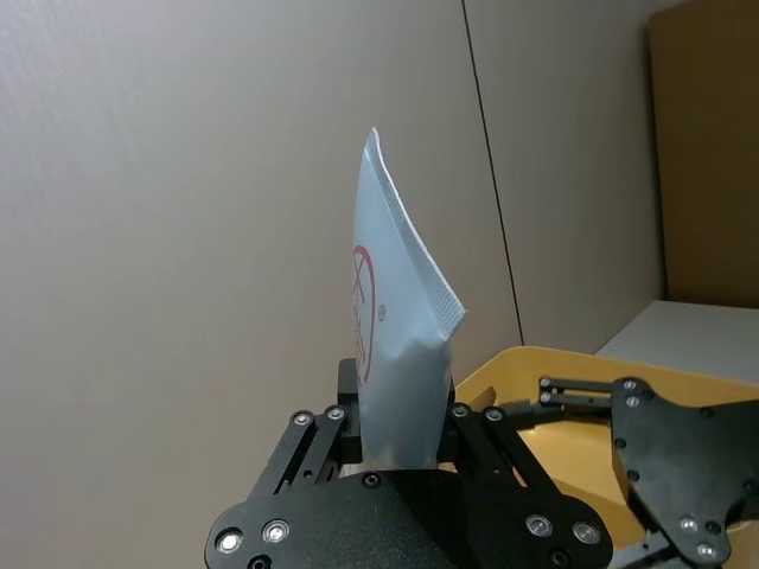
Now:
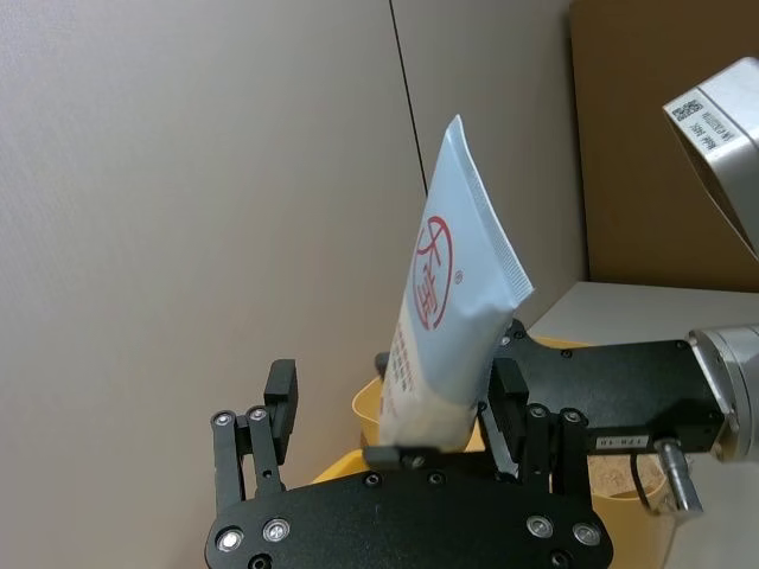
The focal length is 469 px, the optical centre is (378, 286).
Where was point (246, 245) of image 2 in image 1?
[330, 265]
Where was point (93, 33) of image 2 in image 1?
[209, 80]
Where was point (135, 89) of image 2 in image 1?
[241, 126]
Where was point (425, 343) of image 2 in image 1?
moved
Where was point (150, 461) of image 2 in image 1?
[242, 461]
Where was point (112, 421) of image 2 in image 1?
[212, 423]
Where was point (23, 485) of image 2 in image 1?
[141, 474]
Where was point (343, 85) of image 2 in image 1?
[422, 113]
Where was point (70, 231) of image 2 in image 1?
[185, 253]
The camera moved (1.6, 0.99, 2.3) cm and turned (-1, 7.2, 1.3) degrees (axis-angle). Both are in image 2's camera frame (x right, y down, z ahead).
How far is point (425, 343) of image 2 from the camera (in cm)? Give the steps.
Match in image 1: it moved, so can't triangulate
Estimated depth: about 15.3 cm
